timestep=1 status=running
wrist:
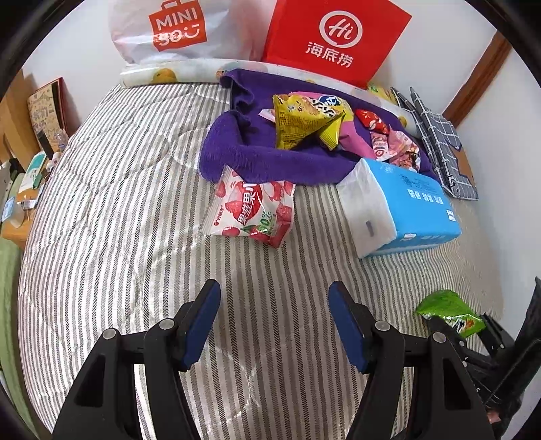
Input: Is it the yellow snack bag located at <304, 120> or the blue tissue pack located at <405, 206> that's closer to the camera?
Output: the blue tissue pack
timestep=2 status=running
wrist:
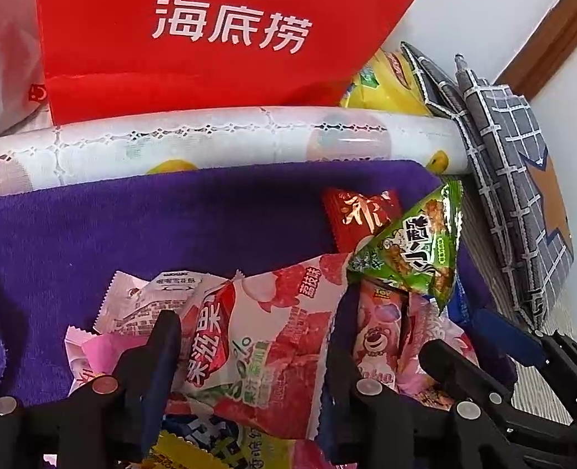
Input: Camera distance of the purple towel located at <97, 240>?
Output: 161 millimetres
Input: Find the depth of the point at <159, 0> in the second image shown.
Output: 140 millimetres
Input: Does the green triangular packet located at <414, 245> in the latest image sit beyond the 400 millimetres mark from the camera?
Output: no
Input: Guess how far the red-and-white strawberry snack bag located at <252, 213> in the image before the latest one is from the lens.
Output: 161 millimetres
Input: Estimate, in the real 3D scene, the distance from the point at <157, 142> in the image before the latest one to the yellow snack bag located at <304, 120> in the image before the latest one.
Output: 163 millimetres
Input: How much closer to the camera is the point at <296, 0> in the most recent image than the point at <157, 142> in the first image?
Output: 30 millimetres
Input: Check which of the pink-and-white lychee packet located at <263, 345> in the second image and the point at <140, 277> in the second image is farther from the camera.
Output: the point at <140, 277> in the second image
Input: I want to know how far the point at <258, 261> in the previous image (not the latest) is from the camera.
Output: 165 millimetres
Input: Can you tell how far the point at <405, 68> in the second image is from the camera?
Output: 349 millimetres
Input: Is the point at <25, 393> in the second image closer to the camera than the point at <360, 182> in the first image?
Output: yes
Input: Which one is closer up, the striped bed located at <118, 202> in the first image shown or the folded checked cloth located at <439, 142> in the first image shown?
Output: the striped bed
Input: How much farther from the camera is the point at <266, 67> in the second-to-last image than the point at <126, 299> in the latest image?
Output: 109 millimetres
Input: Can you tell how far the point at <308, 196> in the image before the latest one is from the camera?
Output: 209 millimetres
